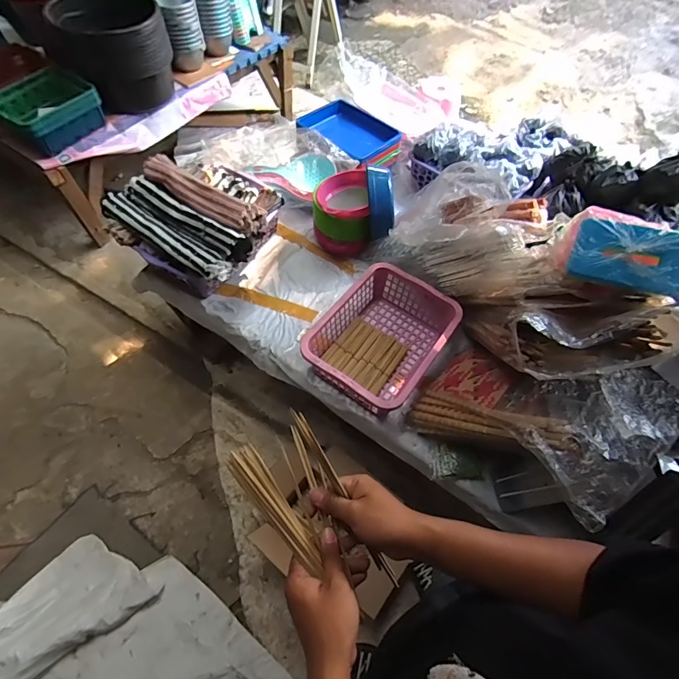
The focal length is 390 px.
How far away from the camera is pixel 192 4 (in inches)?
65.33

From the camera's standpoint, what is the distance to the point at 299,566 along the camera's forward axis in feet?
1.378

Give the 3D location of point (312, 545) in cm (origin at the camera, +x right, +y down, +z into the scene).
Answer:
(-2.8, 22.8, 43.1)

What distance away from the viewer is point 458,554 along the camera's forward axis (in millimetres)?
399

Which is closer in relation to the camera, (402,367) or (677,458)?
(677,458)

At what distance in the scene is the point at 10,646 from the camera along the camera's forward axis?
1.000 meters

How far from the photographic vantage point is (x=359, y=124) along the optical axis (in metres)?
1.526

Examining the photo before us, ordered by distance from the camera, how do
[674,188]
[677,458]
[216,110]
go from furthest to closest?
1. [216,110]
2. [674,188]
3. [677,458]

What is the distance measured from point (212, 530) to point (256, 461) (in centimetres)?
96.3

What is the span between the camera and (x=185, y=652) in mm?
1058

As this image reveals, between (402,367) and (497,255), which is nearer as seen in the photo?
(497,255)

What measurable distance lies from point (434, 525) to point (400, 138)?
1.424 m

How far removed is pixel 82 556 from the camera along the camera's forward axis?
1165 mm

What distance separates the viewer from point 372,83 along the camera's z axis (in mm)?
1579

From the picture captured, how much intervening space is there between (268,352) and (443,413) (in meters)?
0.527

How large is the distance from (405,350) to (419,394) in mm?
152

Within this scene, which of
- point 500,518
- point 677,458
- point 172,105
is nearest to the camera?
point 677,458

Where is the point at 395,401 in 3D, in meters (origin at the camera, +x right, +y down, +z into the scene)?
(0.144, 0.156, 0.970)

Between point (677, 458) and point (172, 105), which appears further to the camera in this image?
point (172, 105)

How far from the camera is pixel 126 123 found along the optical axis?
1687mm

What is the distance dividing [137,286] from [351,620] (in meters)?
1.228

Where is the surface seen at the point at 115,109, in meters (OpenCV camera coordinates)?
(-0.904, -0.934, 1.654)

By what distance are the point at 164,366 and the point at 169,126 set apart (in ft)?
3.521
